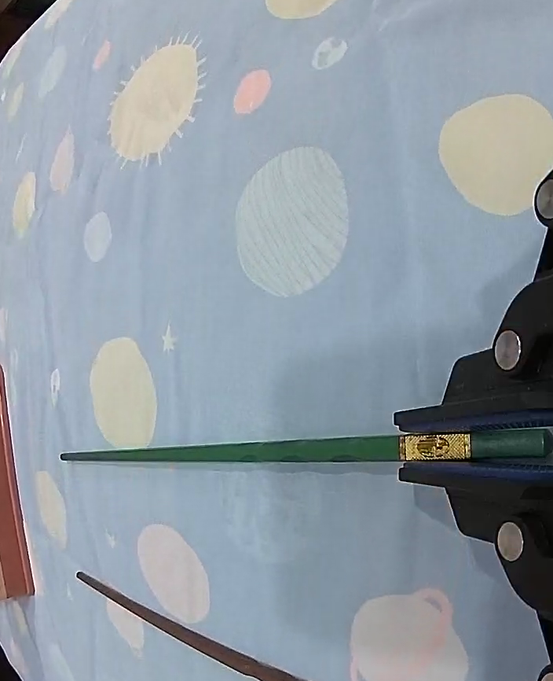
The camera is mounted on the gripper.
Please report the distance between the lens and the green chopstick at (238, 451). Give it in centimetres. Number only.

16.3

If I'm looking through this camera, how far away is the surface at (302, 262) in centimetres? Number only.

15.3

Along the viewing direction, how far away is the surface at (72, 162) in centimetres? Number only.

25.3

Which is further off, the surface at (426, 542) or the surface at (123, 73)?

surface at (123, 73)

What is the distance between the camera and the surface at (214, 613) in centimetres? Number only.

17.9

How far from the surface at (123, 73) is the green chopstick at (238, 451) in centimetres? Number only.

20.7

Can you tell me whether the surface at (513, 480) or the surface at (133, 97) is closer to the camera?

surface at (513, 480)

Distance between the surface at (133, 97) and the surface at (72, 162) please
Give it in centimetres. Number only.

6.0

